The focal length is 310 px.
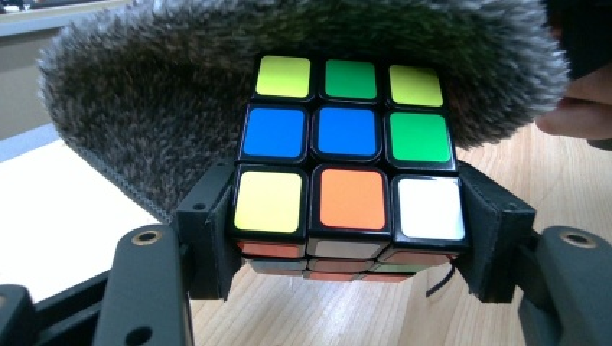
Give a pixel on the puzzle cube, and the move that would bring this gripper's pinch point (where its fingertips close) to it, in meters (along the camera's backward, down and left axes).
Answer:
(347, 166), offset (0.026, -0.008, -0.001)

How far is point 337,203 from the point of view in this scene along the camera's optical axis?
81 millimetres

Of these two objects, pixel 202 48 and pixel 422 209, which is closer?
pixel 422 209

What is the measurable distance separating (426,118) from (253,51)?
0.190ft

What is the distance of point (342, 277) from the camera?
0.355ft

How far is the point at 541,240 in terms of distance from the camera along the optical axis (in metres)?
0.066

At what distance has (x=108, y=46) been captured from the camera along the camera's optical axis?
0.376ft

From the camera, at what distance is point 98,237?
0.804 ft

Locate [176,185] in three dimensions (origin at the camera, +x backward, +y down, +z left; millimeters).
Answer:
(-145, 6, 59)

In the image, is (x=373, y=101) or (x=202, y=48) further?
(x=202, y=48)

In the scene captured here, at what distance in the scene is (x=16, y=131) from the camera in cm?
122.0

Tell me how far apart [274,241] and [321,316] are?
120 mm

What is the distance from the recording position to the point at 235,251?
0.287 ft

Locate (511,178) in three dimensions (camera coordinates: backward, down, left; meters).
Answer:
(-0.272, 0.005, -0.182)

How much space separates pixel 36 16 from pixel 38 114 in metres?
0.371

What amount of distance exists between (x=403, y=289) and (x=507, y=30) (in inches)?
5.85

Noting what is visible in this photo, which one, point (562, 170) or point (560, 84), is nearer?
point (560, 84)

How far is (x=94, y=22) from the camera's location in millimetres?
112
